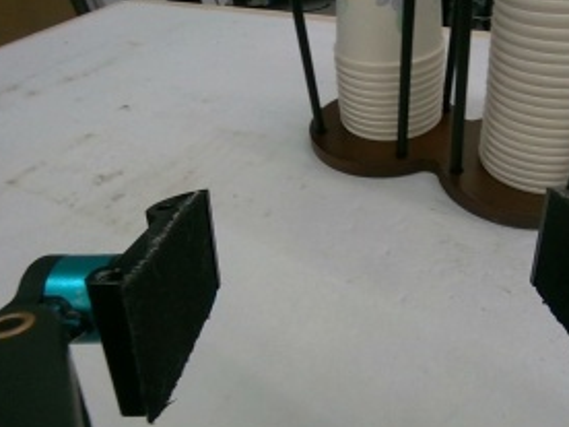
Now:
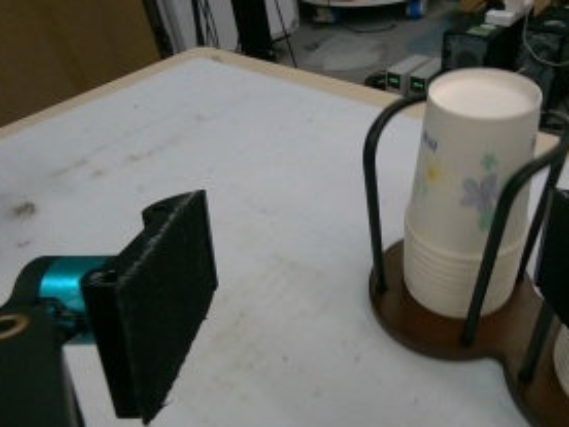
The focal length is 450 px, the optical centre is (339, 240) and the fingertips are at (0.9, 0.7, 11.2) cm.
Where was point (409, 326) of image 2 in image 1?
[349, 152]
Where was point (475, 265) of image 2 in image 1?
[395, 73]
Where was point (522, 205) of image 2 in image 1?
[430, 2]
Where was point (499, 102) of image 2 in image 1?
out of view
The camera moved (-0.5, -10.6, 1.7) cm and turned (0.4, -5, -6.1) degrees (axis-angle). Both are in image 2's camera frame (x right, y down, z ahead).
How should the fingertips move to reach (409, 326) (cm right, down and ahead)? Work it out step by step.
In image 1: (349, 152)
Lens distortion: small
Without the rotation = (349, 152) rotated by (-0.4, 5, 6.1) degrees = (398, 158)
Shift in y = 158 - 326 = -168 px
Pixels from centre = 158 - 240 = -82 px
Depth = (focal length * move down - pixels from centre * move ahead) / shift = (450 * (-10.6) - (-82) * 1.7) / (-168) = (-4770 - (-139.4)) / (-168) = -4630.6 / (-168) = 27.6 cm
Right of the camera = (x - centre x) * depth / focal length = (409 - 339) * 27.6 / 450 = 4.3 cm
Down from the camera = (y - centre y) * depth / focal length = (326 - 240) * 27.6 / 450 = 5.3 cm
From the fingertips = (right, down, depth) - fingertips = (4.3, 5.3, 27.6) - (0.9, 0.7, 11.2) = (3.4, 4.6, 16.4) cm
If I closed now, would that point be between the fingertips? no
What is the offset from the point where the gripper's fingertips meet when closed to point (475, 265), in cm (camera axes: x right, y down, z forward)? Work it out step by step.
In image 1: (395, 73)
Lens distortion: small
Without the rotation = (395, 73) rotated by (-0.4, 5, 6.1) degrees = (453, 83)
Shift in y = 83 - 265 = -182 px
Pixels from centre = 83 - 240 = -157 px
Depth = (focal length * move down - pixels from centre * move ahead) / shift = (450 * (-10.6) - (-157) * 1.7) / (-182) = (-4770 - (-266.9)) / (-182) = -4503.1 / (-182) = 24.7 cm
Right of the camera = (x - centre x) * depth / focal length = (475 - 339) * 24.7 / 450 = 7.5 cm
Down from the camera = (y - centre y) * depth / focal length = (265 - 240) * 24.7 / 450 = 1.4 cm
From the fingertips = (right, down, depth) - fingertips = (7.5, 1.4, 24.7) - (0.9, 0.7, 11.2) = (6.6, 0.7, 13.5) cm
If I closed now, would that point be between the fingertips? no
